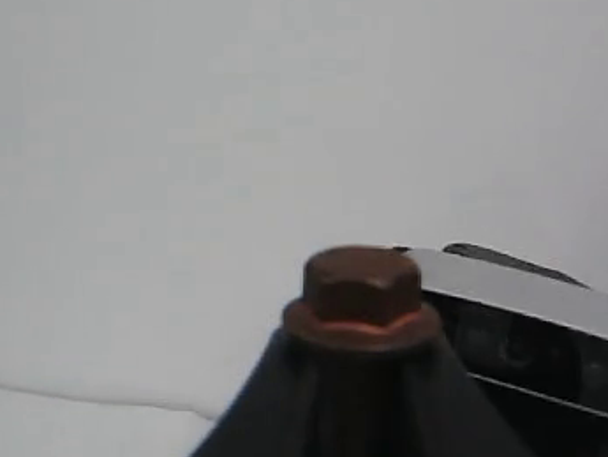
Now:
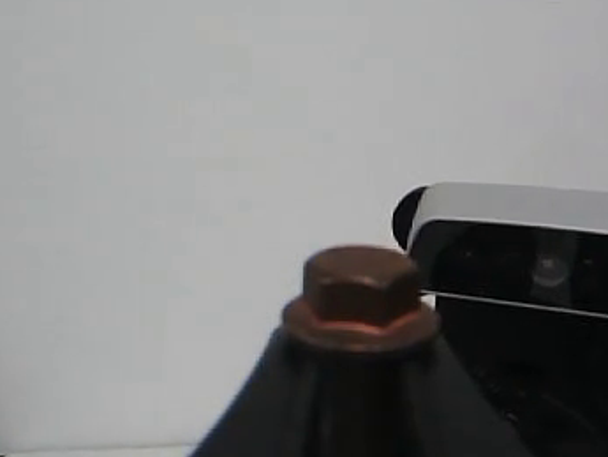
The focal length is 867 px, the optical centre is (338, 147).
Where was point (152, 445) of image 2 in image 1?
[33, 391]
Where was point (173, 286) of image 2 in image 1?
[97, 243]
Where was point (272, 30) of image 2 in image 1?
[257, 20]
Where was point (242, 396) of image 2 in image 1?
on the gripper
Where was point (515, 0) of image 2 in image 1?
[495, 49]
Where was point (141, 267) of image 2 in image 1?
[70, 217]
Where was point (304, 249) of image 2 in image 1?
[235, 236]
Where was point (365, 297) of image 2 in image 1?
moved
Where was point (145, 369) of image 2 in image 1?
[48, 317]
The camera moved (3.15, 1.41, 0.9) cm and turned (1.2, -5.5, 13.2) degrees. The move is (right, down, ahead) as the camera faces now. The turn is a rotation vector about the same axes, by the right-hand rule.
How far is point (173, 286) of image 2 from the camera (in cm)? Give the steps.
Same point in image 1: (97, 243)
Lens distortion: small
With the camera's turn undone = (97, 243) rotated by (-1.2, 5.5, -13.2) degrees = (213, 301)
Disparity in x = 213 - 173 = 40 px
Pixels from centre = 213 - 338 = -125 px
Depth = (focal length · move right - pixels from centre · move ahead) / disparity = (867 · 3.15 - (-125) · 0.9) / 40 = (2731.05 - (-112.5)) / 40 = 2843.55 / 40 = 71.1 cm
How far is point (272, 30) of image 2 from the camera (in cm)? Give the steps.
Same point in image 1: (257, 20)
Lens distortion: small
With the camera's turn undone = (257, 20) rotated by (-1.2, 5.5, -13.2) degrees = (315, 51)
Disparity in x = 315 - 272 = 43 px
Pixels from centre = 315 - 338 = -23 px
Depth = (focal length · move right - pixels from centre · move ahead) / disparity = (867 · 3.15 - (-23) · 0.9) / 43 = (2731.05 - (-20.7)) / 43 = 2751.75 / 43 = 64.0 cm
